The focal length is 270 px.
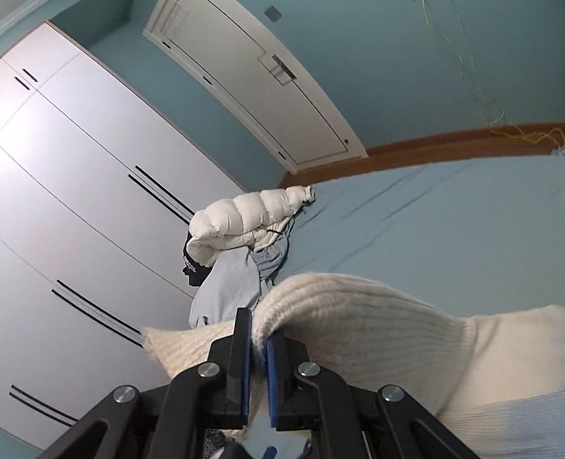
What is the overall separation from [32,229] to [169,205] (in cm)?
68.9

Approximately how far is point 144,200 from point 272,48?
1.28 m

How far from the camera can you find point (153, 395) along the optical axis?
61 mm

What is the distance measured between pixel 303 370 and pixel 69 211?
127.5 centimetres

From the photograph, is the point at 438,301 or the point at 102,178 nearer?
the point at 438,301

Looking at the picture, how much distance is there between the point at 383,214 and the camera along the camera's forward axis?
27.34 inches

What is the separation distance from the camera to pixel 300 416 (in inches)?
2.33

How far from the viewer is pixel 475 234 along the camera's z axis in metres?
0.45

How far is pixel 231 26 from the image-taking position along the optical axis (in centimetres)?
147.3

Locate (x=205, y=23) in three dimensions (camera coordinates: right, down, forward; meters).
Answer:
(-0.508, -1.529, 1.507)

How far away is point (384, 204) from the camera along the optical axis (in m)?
0.72

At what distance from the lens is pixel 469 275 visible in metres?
0.42

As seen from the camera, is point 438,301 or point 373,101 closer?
point 438,301

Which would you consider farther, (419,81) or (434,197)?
(419,81)

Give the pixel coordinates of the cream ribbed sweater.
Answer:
(366, 327)

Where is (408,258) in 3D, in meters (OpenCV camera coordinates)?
(0.277, 0.059, 0.548)

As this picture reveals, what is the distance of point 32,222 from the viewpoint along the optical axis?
807 mm

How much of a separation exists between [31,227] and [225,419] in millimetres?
1305
